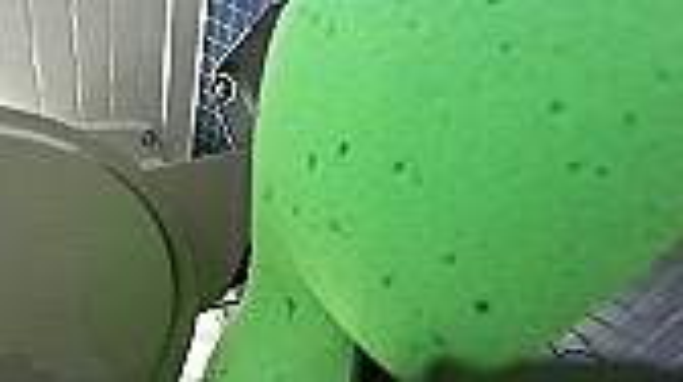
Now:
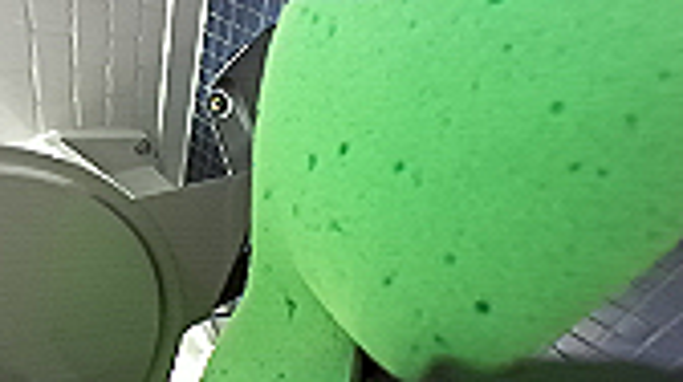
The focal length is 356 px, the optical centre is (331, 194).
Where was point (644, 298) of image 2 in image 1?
[665, 278]
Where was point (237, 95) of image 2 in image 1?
[241, 78]
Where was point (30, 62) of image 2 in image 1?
[31, 55]
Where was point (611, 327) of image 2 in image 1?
[631, 308]
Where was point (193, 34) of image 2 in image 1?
[194, 20]
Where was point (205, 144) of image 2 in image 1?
[209, 130]
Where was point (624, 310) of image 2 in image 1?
[644, 290]
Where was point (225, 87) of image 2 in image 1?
[229, 71]
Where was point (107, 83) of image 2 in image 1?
[110, 75]
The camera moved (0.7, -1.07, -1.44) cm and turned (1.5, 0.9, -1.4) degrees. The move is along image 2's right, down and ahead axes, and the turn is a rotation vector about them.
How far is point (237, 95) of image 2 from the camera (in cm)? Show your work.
Same point in image 1: (241, 78)
Lens distortion: small
Corrected for the turn = (241, 78) rotated by (-1.5, -0.9, 1.4) degrees = (239, 86)
Disparity in y = 86 - 95 = -9 px, too small to triangulate
Estimated depth ≈ 64.9 cm
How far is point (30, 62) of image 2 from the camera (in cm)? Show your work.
Same point in image 1: (31, 55)
Lens distortion: small
Corrected for the turn = (31, 55) rotated by (-1.5, -0.9, 1.4) degrees = (28, 57)
Disparity in y = 57 - 62 = -5 px, too small to triangulate
Estimated depth ≈ 80.1 cm
